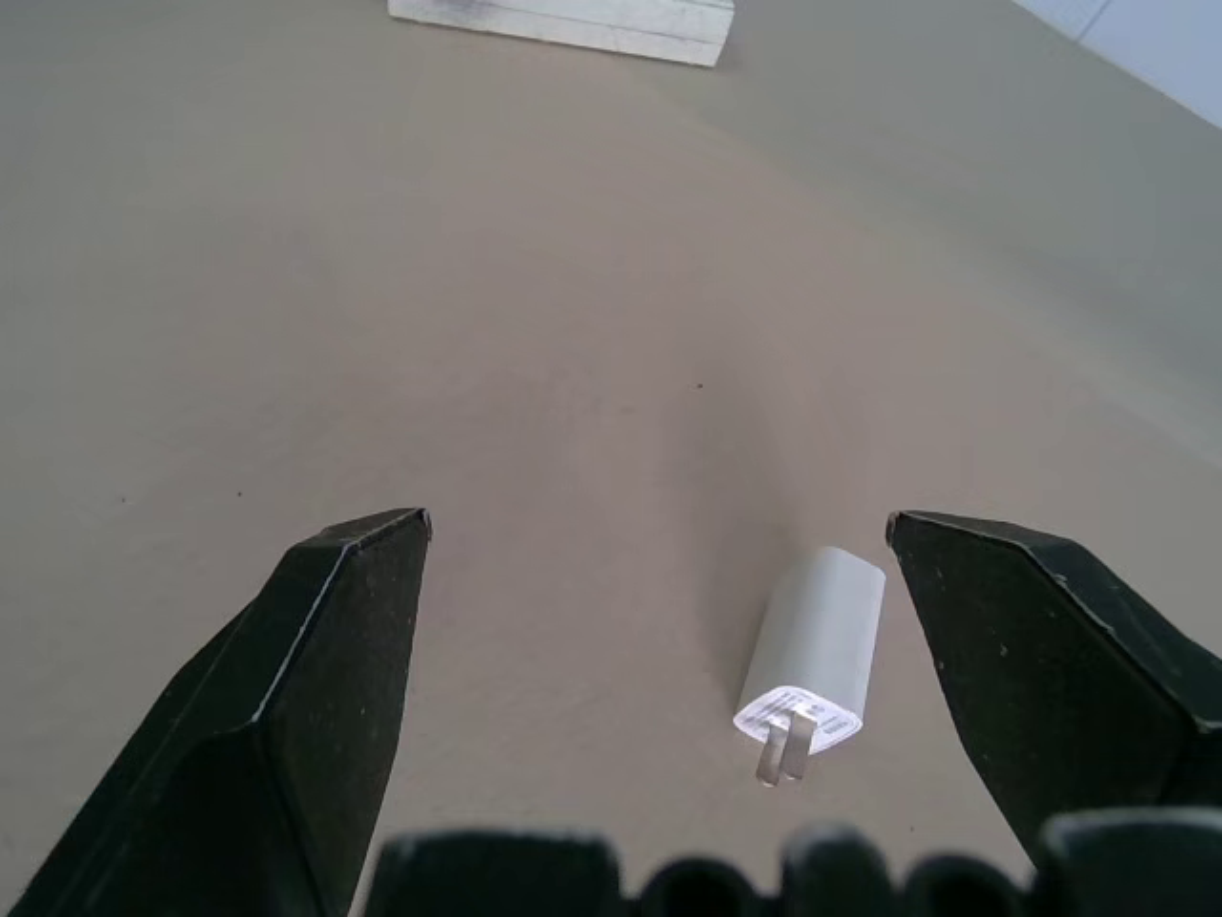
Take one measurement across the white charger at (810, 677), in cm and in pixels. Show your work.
Actual size ≈ 6.6 cm
Edges: (782, 775), (847, 553)
Size in pixels = sqrt((847 - 782)^2 + (775 - 553)^2) = 231 px
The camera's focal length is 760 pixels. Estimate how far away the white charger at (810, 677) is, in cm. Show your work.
Depth = focal length * actual size / size in pixels = 760 * 6.6 / 231 = 21.7 cm
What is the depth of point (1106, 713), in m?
0.064
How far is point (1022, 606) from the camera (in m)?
0.074
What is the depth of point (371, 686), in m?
0.078
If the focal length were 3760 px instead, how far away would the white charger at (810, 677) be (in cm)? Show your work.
Depth = focal length * actual size / size in pixels = 3760 * 6.6 / 231 = 107.4 cm
